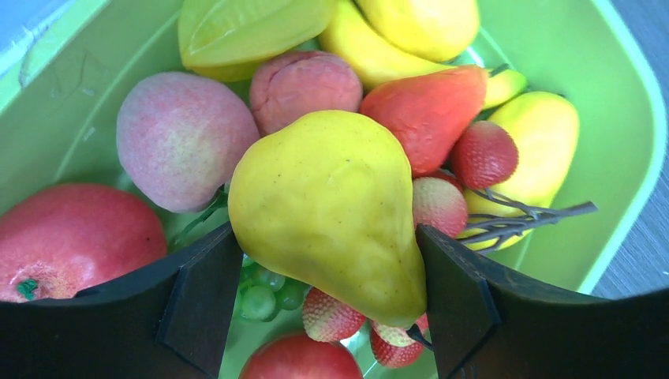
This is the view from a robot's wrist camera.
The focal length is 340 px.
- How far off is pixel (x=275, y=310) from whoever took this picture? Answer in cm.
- Roughly 19.4 cm.
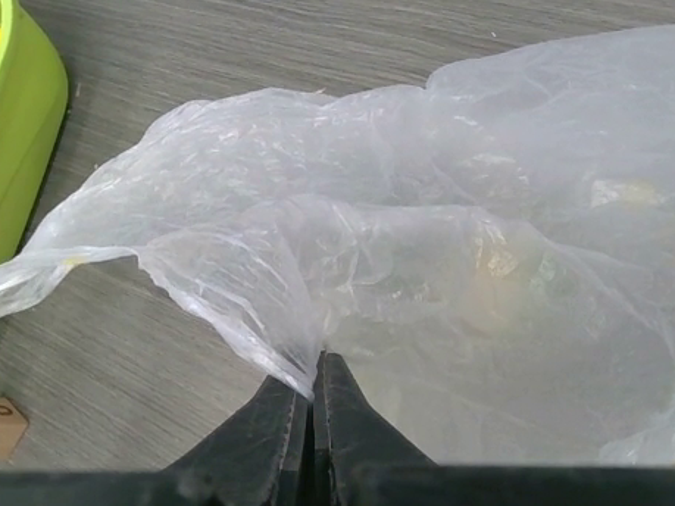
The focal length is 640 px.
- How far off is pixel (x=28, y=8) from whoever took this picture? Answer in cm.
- Roughly 50.8 cm.
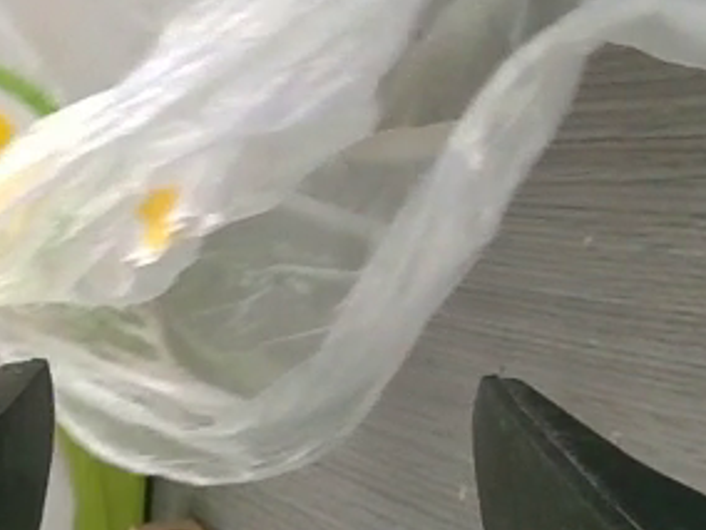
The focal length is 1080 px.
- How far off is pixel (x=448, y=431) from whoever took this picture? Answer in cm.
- Roughly 32.1 cm.
